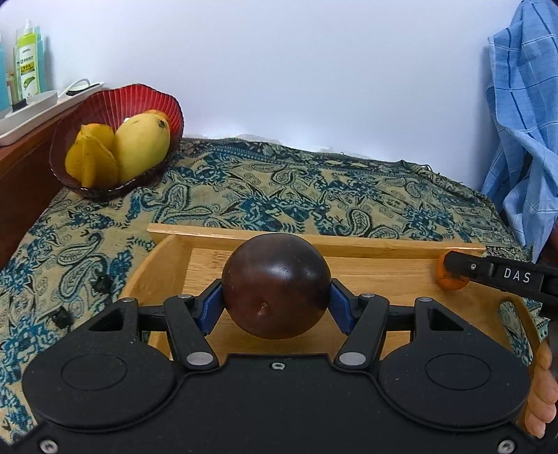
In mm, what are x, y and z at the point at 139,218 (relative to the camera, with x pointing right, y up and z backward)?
(-151, 1, -256)

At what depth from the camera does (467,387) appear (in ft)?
0.128

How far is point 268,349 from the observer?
6.49 inches

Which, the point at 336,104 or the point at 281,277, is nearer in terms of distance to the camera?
the point at 281,277

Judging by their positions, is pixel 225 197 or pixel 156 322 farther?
pixel 225 197

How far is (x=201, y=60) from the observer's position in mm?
429

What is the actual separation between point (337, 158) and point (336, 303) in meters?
0.396

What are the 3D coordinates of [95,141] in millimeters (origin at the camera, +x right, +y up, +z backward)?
(-199, 86, -224)

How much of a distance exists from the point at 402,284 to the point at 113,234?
0.293 m

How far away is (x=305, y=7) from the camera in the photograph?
36.6cm

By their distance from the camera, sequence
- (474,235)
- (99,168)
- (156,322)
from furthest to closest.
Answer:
(474,235) → (99,168) → (156,322)

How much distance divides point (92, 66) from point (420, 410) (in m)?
0.697

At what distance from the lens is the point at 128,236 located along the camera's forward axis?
233mm

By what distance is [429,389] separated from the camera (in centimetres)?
4.3

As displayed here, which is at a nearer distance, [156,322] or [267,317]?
[156,322]

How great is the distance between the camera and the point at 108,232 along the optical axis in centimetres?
23.7

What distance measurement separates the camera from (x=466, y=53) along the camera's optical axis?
0.382 meters

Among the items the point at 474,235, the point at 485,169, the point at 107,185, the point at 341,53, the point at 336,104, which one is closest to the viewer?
the point at 107,185

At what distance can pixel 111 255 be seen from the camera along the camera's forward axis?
0.210 metres

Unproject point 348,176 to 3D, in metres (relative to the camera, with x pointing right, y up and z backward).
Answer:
(0.113, 0.069, -0.398)

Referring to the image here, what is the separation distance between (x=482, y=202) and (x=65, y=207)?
0.711 meters

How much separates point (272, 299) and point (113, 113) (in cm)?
42.8

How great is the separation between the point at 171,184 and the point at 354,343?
288 millimetres
